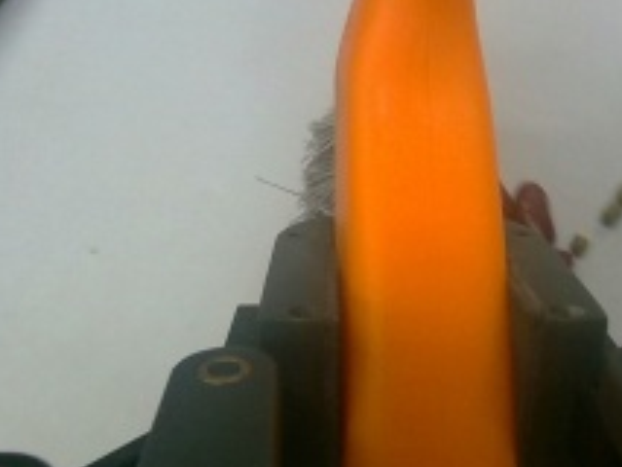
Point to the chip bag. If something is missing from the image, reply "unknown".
unknown
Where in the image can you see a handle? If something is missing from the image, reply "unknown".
[419, 290]
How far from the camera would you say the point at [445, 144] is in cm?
7.4 centimetres
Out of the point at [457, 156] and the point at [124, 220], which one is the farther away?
the point at [124, 220]
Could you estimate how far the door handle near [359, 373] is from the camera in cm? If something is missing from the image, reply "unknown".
unknown
